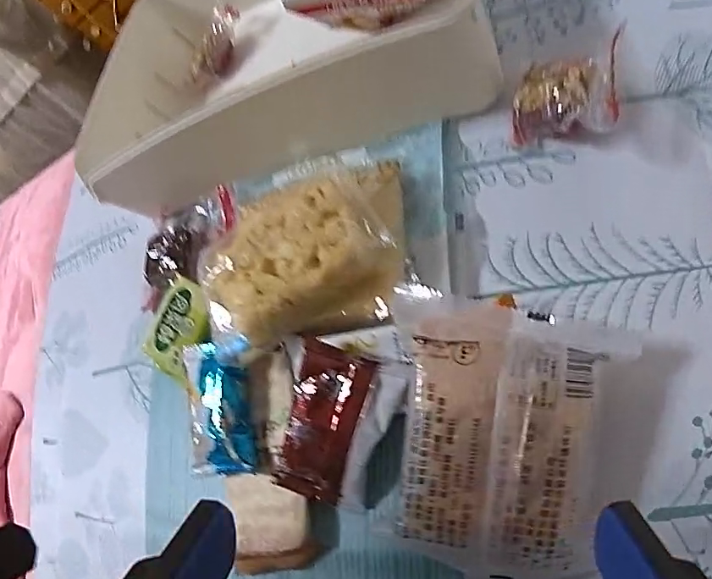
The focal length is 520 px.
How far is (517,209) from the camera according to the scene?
10.54 inches

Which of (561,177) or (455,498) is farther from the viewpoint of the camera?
(561,177)

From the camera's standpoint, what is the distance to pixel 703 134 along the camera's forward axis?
230 mm

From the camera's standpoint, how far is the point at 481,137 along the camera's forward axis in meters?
0.293

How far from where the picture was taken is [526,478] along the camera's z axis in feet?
0.583

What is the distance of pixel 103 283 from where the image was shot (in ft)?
1.420

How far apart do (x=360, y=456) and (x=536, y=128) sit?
0.198 metres

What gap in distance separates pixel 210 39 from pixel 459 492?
43.4 cm

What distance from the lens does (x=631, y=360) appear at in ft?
0.703

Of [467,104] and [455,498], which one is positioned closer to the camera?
[455,498]

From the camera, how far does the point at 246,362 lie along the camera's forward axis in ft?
0.904

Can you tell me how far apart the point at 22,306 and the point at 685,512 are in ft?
3.230

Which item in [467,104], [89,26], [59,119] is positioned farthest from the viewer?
[59,119]

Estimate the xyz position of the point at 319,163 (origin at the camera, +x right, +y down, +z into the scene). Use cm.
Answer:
(-2.5, -8.5, 34.2)

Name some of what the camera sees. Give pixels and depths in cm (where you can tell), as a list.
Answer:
- dark red packet [328, 417]: 24.1 cm
- clear pack [498, 433]

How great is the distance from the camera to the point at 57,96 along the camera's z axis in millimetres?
1335

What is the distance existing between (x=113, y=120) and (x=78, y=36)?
50.87 inches

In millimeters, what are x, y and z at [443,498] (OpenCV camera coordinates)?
(34, 82, 190)
